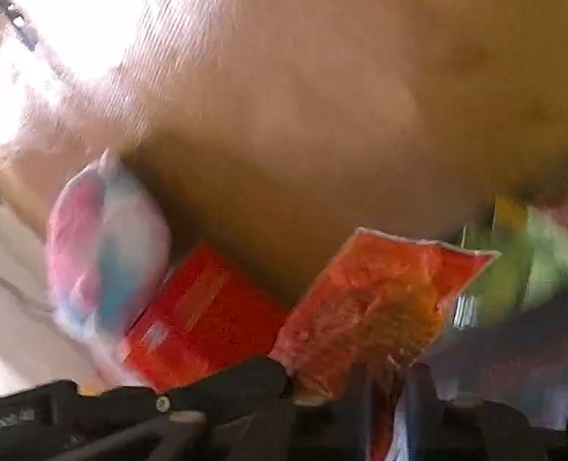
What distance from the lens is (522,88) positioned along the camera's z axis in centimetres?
31.0

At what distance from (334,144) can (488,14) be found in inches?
6.19

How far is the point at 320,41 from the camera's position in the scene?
35.2cm

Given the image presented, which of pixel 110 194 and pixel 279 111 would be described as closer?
pixel 279 111

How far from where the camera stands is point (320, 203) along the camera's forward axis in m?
0.460

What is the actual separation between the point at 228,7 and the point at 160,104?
13.8cm

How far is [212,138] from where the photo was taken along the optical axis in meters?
0.474

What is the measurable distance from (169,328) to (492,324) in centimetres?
31.6

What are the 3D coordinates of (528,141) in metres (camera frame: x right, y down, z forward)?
(0.155, -0.058, 0.334)

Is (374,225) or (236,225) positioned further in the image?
(236,225)

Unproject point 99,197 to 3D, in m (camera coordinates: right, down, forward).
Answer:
(-0.168, -0.030, 0.492)

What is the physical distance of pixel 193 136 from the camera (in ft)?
1.593

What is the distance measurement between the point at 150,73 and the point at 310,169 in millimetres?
162

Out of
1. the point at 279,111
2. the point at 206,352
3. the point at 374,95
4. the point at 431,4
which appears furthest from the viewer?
the point at 206,352

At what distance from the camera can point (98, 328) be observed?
0.482 meters

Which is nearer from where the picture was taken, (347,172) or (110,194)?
(347,172)

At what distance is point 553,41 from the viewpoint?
0.280 m

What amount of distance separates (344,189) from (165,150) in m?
0.184

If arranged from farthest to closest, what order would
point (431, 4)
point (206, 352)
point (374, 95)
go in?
point (206, 352) > point (374, 95) > point (431, 4)

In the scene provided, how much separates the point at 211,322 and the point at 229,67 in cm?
21.9

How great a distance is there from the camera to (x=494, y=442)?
0.253ft

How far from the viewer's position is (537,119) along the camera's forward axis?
0.320 metres

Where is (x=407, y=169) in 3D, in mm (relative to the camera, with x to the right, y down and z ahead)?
(88, -44, 395)
